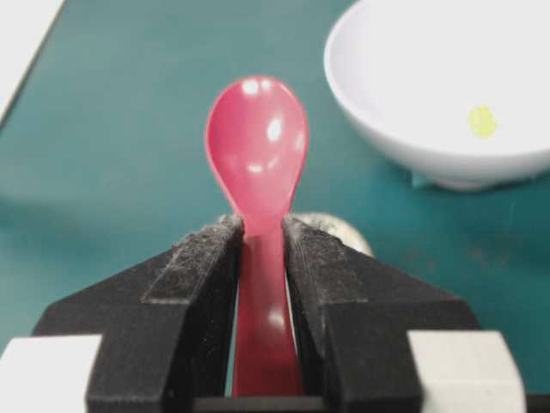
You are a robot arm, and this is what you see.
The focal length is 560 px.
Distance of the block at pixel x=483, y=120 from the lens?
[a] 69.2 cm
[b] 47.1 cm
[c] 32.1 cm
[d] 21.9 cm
c
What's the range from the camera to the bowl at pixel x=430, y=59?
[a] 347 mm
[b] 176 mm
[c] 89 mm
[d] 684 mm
a
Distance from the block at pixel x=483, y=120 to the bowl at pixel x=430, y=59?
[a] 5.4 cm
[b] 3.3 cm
a
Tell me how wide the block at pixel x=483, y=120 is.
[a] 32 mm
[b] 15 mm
b
